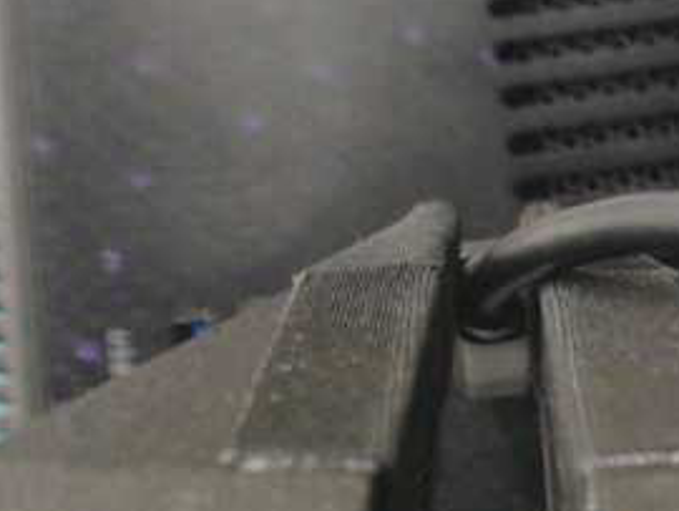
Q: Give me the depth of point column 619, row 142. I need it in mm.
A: 209 mm.
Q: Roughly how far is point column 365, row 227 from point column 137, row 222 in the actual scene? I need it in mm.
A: 29 mm.
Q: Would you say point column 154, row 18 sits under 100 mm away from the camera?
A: No.
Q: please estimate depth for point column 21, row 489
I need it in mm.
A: 93 mm.
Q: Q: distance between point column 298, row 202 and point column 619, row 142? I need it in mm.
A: 42 mm.
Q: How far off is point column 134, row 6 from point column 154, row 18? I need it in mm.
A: 3 mm.
